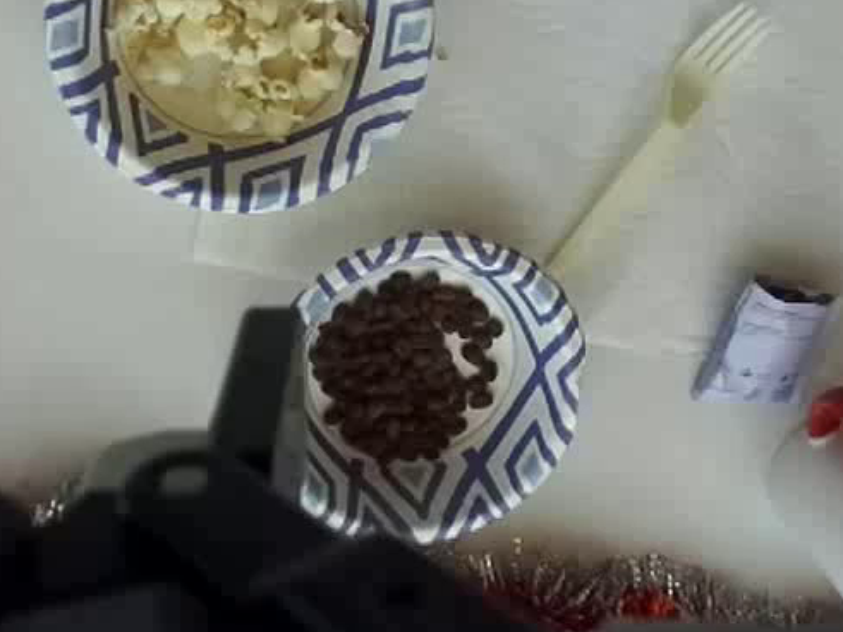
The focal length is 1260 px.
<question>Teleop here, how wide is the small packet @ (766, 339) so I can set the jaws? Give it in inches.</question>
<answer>2.0 in</answer>
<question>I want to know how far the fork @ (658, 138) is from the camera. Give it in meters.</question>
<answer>0.578 m</answer>
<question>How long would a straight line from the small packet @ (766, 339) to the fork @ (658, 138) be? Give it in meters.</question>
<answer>0.114 m</answer>
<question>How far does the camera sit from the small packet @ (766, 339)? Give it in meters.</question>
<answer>0.605 m</answer>
